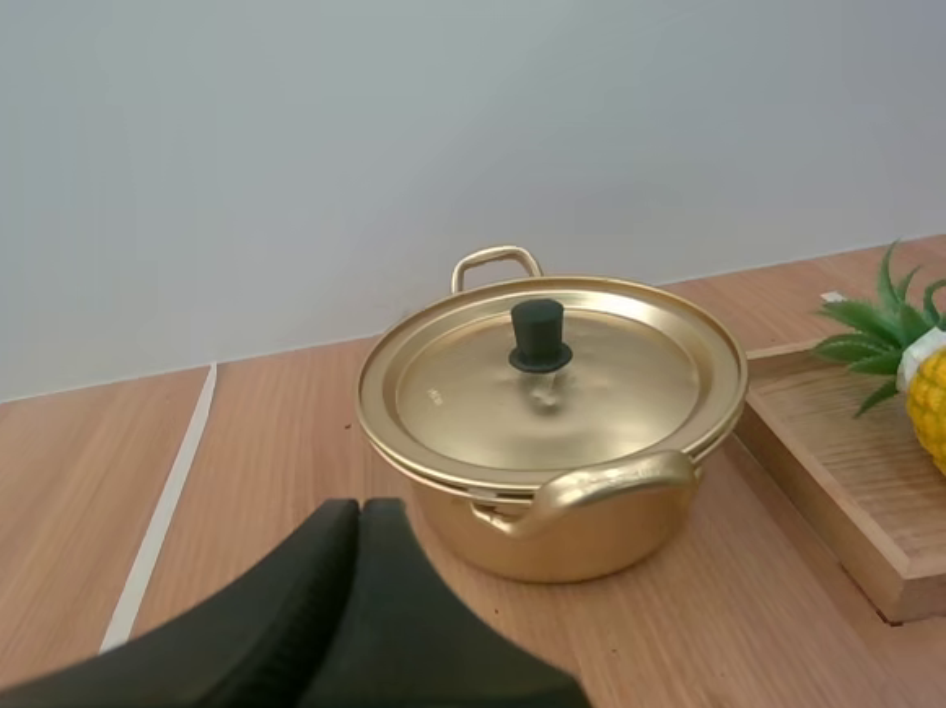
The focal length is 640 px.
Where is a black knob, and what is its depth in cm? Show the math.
Pixel: (539, 354)
Edges: (541, 300), (541, 371)
Apparent span = 371 - 300 = 71 px
Physical span ≈ 3.1 cm
Depth = focal length * physical span / apparent span = 640 * 3.1 / 71 = 27.9 cm
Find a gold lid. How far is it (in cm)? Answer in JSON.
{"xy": [655, 375], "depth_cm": 27.1}
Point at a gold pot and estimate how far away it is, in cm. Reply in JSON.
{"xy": [549, 410], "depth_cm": 25.7}
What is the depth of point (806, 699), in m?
0.219
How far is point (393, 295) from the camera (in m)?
0.486
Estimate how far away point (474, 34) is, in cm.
39.6
